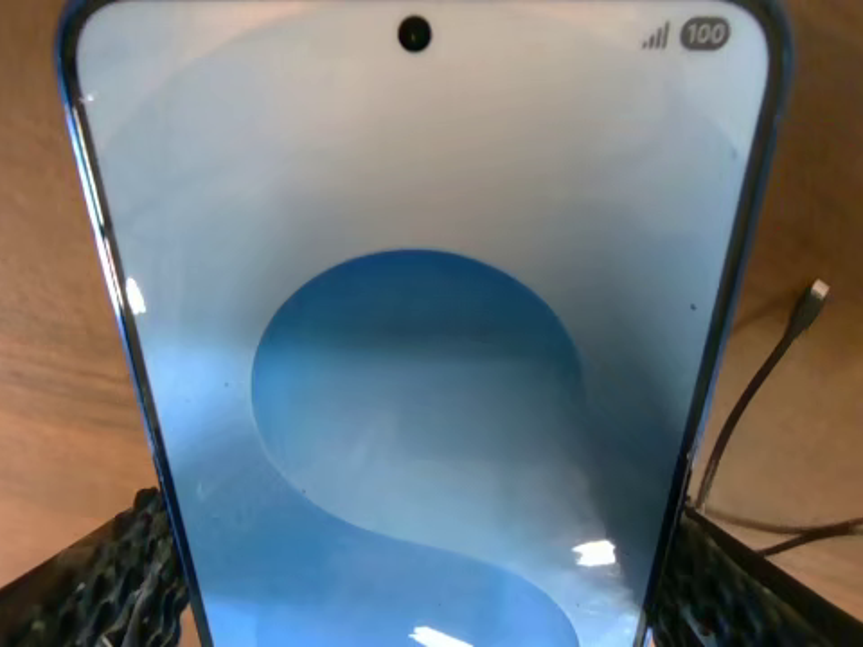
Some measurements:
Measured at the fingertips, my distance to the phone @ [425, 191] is 5.6 cm.
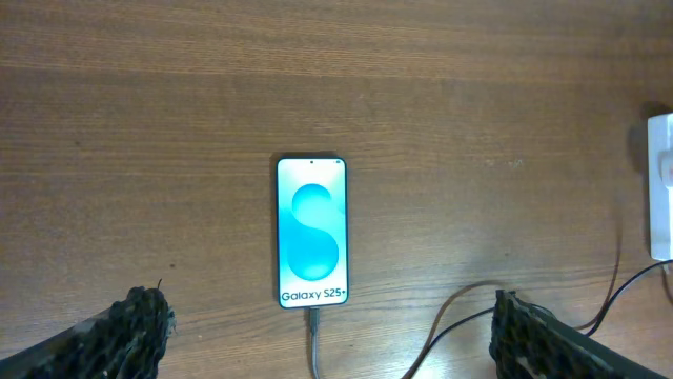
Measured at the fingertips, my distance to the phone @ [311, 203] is 26.9 cm.
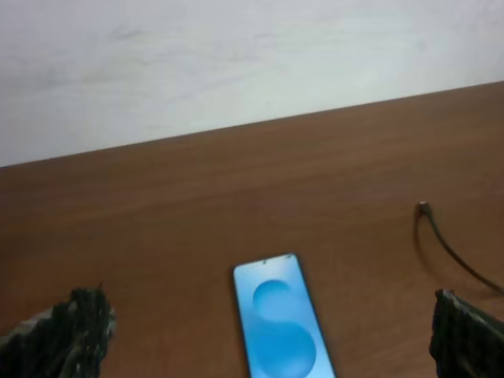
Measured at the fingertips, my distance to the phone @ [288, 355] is 25.7 cm.
